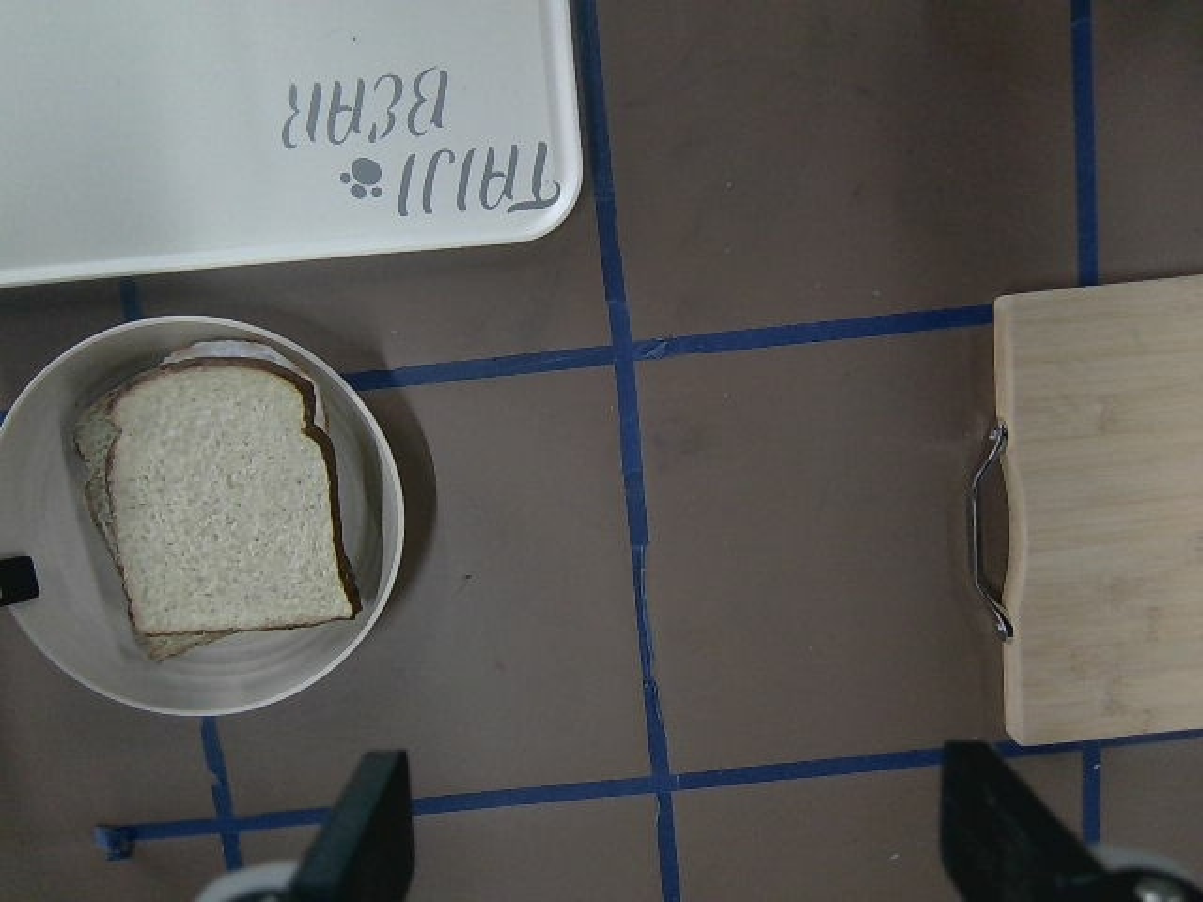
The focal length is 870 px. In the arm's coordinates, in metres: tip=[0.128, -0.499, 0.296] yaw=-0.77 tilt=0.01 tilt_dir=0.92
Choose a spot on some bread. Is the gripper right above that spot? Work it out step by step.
Bread: at (211, 497)
Where the gripper would land: (631, 505)
Error right in the image ≈ -0.206 m
Error up in the image ≈ 0.012 m
Image right, in the arm's axes = (cos(yaw), sin(yaw)) = (cos(-0.77), sin(-0.77)) = (0.718, -0.696)
Image up, in the arm's axes = (-sin(yaw), cos(yaw)) = (0.696, 0.718)
Move = error right × image right + error up × image up = -0.206 × (0.718, -0.696) + 0.012 × (0.696, 0.718) = (-0.140, 0.152) m
Target = tip + move = (0.128, -0.499) + (-0.140, 0.152) = (-0.012, -0.347) m
Distance to move = √((-0.140)² + 0.152²) = 0.207 m
Lined up (within 0.02 m)? 0.207 ≥ 0.02, so no
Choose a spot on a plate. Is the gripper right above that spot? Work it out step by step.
Plate: at (78, 621)
Where the gripper would land: (631, 505)
Error right in the image ≈ -0.291 m
Error up in the image ≈ -0.055 m
Image right, in the arm's axes = (cos(yaw), sin(yaw)) = (cos(-0.77), sin(-0.77)) = (0.718, -0.696)
Image up, in the arm's axes = (-sin(yaw), cos(yaw)) = (0.696, 0.718)
Move = error right × image right + error up × image up = -0.291 × (0.718, -0.696) + (-0.055) × (0.696, 0.718) = (-0.247, 0.163) m
Target = tip + move = (0.128, -0.499) + (-0.247, 0.163) = (-0.119, -0.336) m
Distance to move = √((-0.247)² + 0.163²) = 0.296 m
Lined up (within 0.02 m)? 0.296 ≥ 0.02, so no
